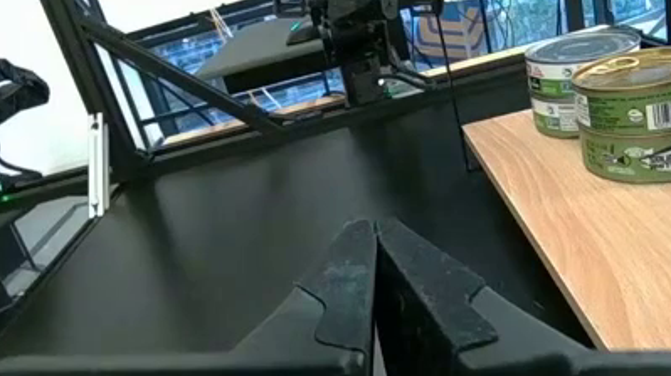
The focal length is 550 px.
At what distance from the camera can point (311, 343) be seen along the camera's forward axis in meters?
0.062

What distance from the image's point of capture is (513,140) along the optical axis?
1.514ft

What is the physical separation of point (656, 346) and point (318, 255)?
269 mm

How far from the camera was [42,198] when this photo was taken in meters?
0.809

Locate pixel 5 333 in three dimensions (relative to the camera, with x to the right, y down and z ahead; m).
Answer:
(-0.287, 0.126, 0.479)

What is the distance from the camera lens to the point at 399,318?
8.4 cm

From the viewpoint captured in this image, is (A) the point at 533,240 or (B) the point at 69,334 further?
(B) the point at 69,334

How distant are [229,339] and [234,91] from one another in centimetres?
81.0

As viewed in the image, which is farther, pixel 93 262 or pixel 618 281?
pixel 93 262

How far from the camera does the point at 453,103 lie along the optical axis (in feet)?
2.335

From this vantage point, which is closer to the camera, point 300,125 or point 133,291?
point 133,291

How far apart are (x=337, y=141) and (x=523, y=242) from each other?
0.340 meters

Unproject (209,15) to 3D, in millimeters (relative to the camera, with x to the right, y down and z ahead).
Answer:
(-750, -1027, 3186)

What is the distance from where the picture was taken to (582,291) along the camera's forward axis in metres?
0.285

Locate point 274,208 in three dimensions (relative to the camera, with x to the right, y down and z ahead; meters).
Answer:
(-0.063, 0.021, 0.569)

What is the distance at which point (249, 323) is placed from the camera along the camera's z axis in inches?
15.89

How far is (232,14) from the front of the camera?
10.386 feet

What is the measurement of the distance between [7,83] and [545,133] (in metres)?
0.836

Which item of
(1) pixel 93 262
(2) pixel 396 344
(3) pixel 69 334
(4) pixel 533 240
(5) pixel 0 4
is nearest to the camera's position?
(2) pixel 396 344

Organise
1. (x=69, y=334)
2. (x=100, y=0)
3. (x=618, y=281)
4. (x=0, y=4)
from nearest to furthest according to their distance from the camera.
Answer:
(x=618, y=281) → (x=69, y=334) → (x=0, y=4) → (x=100, y=0)

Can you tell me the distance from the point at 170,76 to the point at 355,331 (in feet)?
2.433

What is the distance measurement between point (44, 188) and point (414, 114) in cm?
55.1

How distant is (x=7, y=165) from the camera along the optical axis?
2.741 ft
